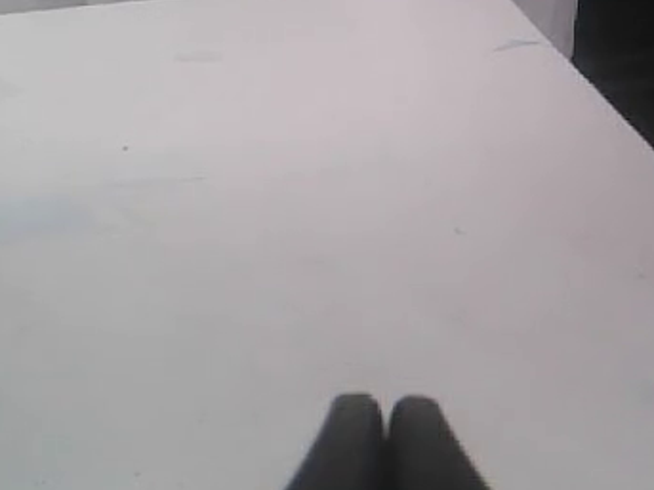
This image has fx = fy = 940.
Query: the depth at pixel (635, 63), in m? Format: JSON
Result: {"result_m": 1.984}
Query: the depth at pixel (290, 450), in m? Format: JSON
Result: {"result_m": 0.346}
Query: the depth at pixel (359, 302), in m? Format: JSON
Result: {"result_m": 0.412}
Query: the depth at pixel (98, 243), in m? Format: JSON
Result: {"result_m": 0.463}
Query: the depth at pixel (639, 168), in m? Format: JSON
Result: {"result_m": 0.485}
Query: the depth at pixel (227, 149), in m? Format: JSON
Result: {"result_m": 0.532}
